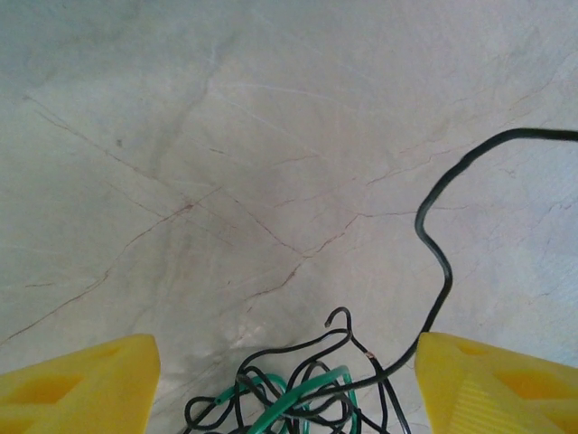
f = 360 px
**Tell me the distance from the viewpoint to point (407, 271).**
I'd say 192mm.

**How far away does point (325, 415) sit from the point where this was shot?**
Roughly 163mm from the viewpoint.

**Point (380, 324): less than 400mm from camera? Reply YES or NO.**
YES

